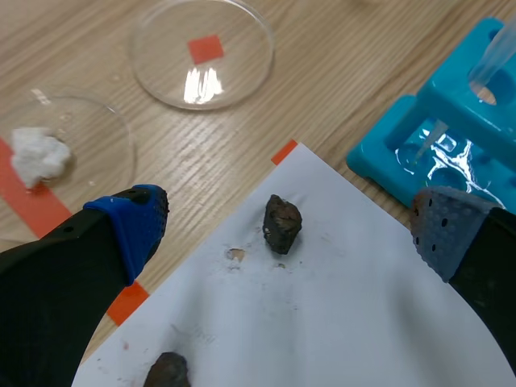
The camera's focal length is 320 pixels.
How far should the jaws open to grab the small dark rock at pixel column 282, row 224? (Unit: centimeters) roughly 1.8 cm
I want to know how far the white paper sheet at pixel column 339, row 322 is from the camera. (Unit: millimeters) That's 154 mm.
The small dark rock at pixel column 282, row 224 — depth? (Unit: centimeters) Approximately 14.9 cm.
